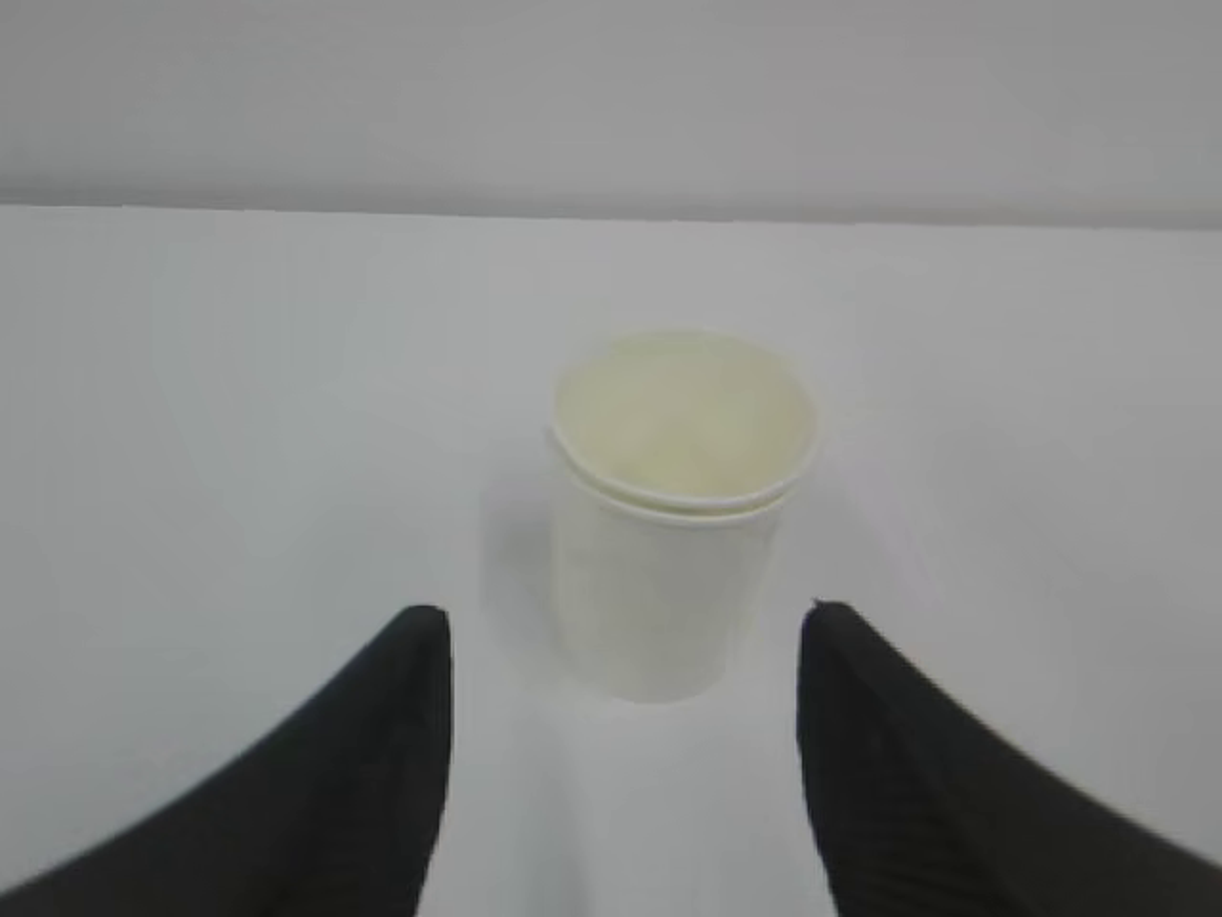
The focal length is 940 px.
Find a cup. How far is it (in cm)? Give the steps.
Pixel: (680, 428)
Opposite edges: (683, 331), (683, 696)
Span in the image = 696 - 331 = 365 px
True span: about 10.0 cm
Distance from the camera = focal length * true span / span in the image = 940 * 10.0 / 365 = 25.8 cm
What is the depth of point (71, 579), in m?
0.27
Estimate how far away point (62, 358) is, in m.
0.35
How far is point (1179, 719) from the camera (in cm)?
27.2
